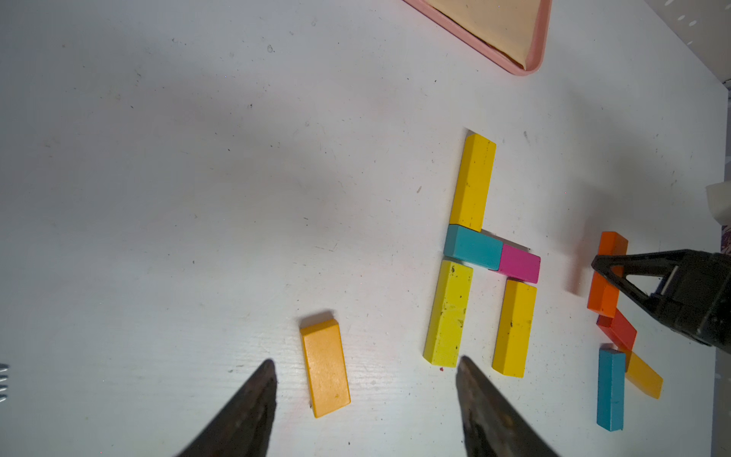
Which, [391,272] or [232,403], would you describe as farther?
[391,272]

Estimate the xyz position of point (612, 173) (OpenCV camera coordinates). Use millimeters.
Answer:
(351, -68, 361)

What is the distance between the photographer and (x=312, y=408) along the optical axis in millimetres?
201

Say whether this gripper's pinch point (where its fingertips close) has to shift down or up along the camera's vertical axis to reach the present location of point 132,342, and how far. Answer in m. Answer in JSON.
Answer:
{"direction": "down", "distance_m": 0.020}

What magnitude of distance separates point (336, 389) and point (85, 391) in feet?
0.507

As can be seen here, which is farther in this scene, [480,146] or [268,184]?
[480,146]

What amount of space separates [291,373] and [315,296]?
5.6 cm

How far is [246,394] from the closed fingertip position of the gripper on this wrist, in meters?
0.040

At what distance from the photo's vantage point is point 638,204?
38.2 cm

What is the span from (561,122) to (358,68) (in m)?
0.275

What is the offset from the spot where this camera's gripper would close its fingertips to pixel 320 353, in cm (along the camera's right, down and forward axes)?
(-3.3, 4.0, 9.6)

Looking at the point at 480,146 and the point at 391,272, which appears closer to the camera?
the point at 391,272

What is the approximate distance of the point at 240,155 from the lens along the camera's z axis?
190mm

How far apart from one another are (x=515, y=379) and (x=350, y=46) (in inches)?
14.16

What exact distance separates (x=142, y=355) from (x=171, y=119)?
0.148m

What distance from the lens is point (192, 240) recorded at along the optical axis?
0.177m

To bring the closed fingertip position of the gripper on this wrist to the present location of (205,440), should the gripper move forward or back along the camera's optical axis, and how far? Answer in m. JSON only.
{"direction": "back", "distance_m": 0.034}

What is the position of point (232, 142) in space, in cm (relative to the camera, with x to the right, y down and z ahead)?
(-9.7, -5.7, 18.8)

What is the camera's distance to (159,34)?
0.573ft

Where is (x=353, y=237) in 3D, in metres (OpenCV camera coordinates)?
(-0.009, 0.010, 0.219)

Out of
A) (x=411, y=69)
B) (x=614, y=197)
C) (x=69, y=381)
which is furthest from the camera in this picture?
(x=614, y=197)

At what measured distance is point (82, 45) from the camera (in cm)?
16.0

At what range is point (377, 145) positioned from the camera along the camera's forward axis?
231 millimetres

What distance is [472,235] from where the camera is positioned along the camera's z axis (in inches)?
9.71

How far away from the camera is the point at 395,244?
233 mm

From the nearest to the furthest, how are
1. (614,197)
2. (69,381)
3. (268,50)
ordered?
(69,381)
(268,50)
(614,197)

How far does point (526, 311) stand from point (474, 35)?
27.2 cm
